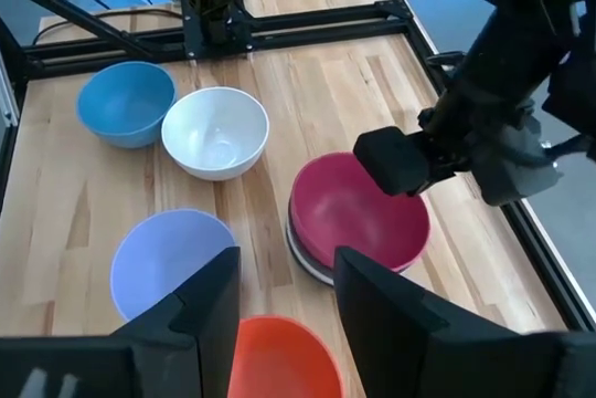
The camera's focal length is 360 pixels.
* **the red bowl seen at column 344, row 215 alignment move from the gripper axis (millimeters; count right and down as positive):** 99, 118
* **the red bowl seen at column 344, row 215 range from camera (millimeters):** 448
